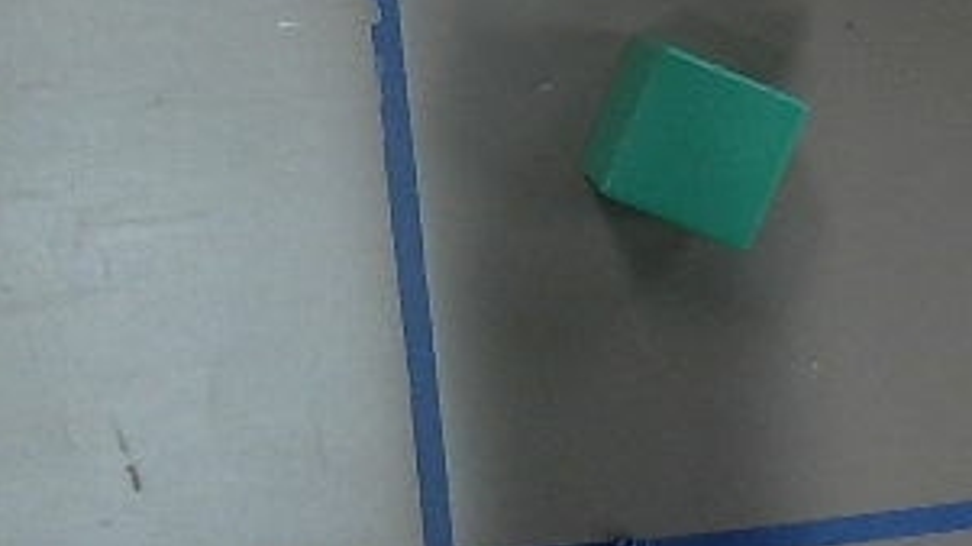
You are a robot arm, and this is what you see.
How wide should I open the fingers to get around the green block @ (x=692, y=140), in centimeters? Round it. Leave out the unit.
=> 6
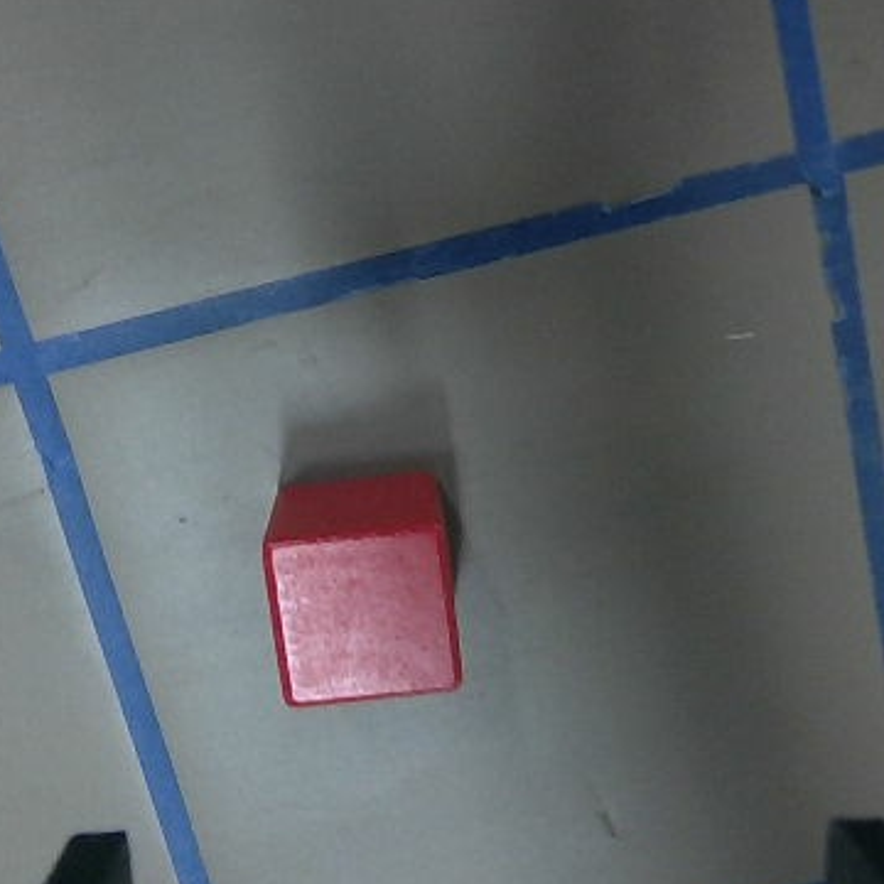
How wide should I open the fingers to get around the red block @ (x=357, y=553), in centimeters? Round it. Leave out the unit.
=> 5
